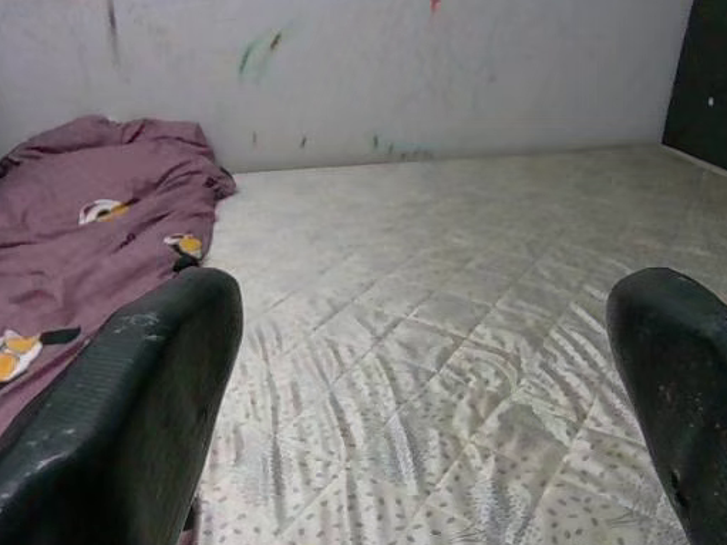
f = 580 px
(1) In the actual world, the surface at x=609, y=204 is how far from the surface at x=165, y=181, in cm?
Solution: 92.6
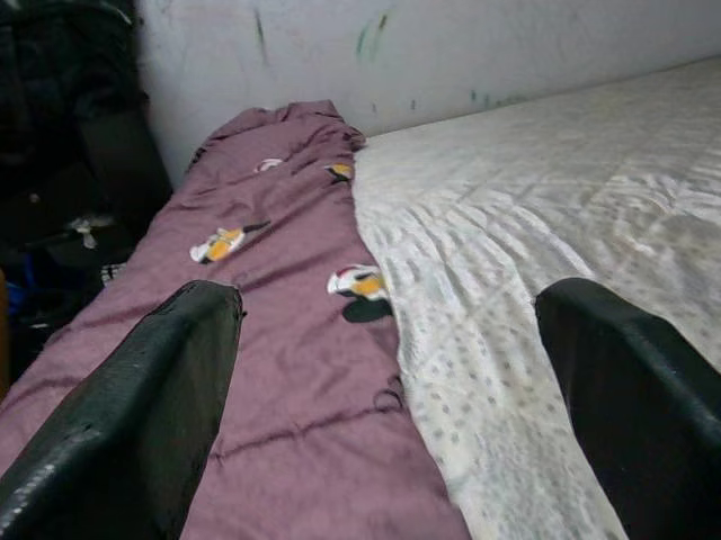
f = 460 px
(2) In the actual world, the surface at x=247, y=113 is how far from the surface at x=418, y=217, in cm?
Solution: 81.9
